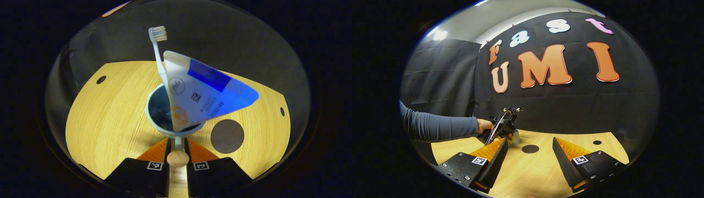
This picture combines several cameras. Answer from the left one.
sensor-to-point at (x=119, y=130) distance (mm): 201
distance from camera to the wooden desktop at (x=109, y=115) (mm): 225
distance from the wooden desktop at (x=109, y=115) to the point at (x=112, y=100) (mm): 67
